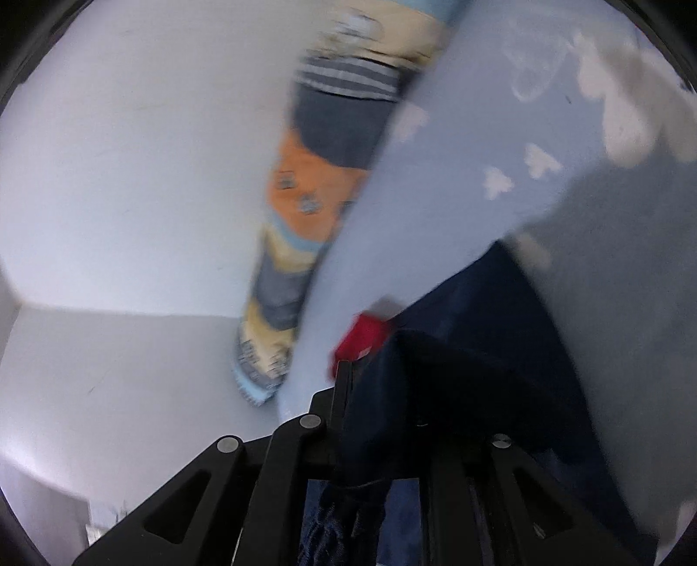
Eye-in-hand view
Between the spot at (224, 169) and the spot at (361, 78), what's closest to the camera? -> The spot at (361, 78) is closer to the camera.
Give the depth of the spot at (297, 302) relative to the camera. -> The depth is 615 millimeters.
Between the spot at (249, 261) and the spot at (450, 385), which is further from where the shot was taken? -> The spot at (249, 261) sits farther back.
What's the z-distance of the spot at (214, 251) from the camera? -> Its depth is about 1019 millimeters.
Please compute the straight-line distance between the spot at (214, 251) and the spot at (249, 261). -> ~168 millimeters
Camera-to-spot at (143, 176) range? -> Close to 682 millimeters.
how far the spot at (297, 302) from the spot at (224, 169) -> I get 590 millimeters.
